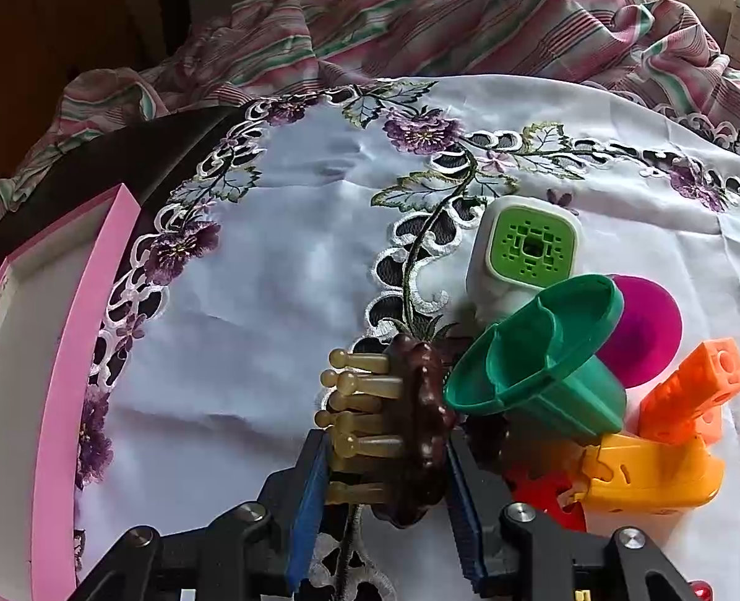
- Of pixel <565, 93> and the magenta disc at <641, 333>, which one is farther from the camera?
A) the magenta disc at <641, 333> B) pixel <565, 93>
- B)
- How far apart, point to point, are the white-green block at <523, 253> and the orange block at <696, 389>?
A) 14.6 centimeters B) 9.0 centimeters C) 5.5 centimeters
- B)
- Determine whether the white cloth at <282, 302> is positioned at a distance of less than 48 centimeters from the camera.
A) No B) Yes
- B)
- Give me the depth of the brown massager at <424, 395>.
A) 21.9 centimeters B) 4.8 centimeters C) 2.2 centimeters D) 10.2 centimeters
- D)
- Find the distance between the box at <59, 401> and the camera.
A) 3.3 centimeters B) 8.8 centimeters C) 14.4 centimeters D) 5.4 centimeters
- C)
- Can you tell how far the orange block at <696, 389> is from the camera?
A) 41.4 centimeters B) 9.6 centimeters C) 20.0 centimeters
- B)
- Compare the green funnel at <542, 364> with the white-green block at <523, 253>: which one is closer to the camera?
A) the white-green block B) the green funnel
- B)
- dist the green funnel at <542, 364> to the brown massager at <424, 395>?
A) 1.7 centimeters B) 5.6 centimeters C) 2.5 centimeters D) 3.7 centimeters
- D)
